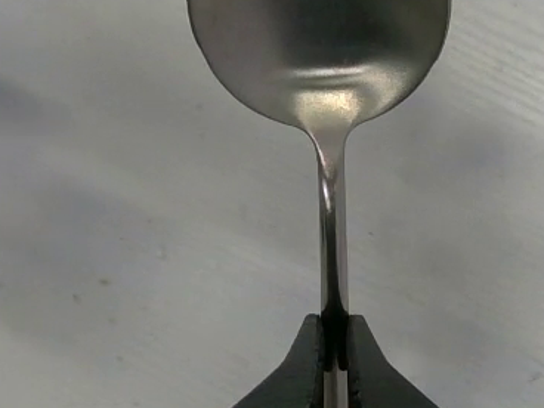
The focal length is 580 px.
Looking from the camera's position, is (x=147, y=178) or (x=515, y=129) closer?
(x=515, y=129)

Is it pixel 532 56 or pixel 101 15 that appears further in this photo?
pixel 101 15

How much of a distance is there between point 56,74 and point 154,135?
0.148 ft

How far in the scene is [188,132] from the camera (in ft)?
0.713

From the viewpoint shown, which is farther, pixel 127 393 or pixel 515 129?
pixel 127 393

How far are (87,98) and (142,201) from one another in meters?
0.043

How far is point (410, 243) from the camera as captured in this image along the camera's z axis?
195 mm

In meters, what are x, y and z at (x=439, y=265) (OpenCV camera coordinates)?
(0.057, 0.021, 0.192)

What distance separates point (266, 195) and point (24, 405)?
147 mm

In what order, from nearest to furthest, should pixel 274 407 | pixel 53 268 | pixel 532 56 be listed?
pixel 274 407, pixel 532 56, pixel 53 268

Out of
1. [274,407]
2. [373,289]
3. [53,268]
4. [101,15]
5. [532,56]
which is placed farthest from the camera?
[53,268]

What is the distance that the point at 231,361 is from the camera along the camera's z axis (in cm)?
22.3

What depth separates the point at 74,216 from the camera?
0.238 meters

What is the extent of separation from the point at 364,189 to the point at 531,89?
0.205 feet

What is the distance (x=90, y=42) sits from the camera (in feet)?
0.741

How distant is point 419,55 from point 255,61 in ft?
0.106

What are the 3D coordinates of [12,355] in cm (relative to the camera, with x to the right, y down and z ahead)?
(-11.0, 6.5, 25.8)

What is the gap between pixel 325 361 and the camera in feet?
0.354

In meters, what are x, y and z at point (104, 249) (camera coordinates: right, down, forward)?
(-0.065, 0.018, 0.235)

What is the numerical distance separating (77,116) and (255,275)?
0.090 m

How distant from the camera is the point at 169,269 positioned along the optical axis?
0.745ft

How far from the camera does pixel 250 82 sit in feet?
0.385

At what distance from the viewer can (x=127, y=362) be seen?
0.784ft
